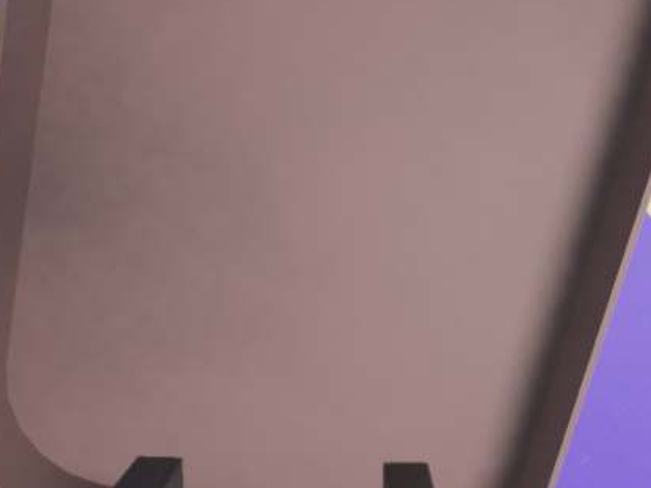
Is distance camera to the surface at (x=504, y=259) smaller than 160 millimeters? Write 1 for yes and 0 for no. 0
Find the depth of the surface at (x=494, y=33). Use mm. approx. 262 millimeters
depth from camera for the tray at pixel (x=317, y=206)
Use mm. approx. 278 millimeters
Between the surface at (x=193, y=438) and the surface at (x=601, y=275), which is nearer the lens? the surface at (x=601, y=275)
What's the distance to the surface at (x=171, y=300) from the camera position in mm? approx. 289 millimeters
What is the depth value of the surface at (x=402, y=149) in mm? approx. 272 millimeters
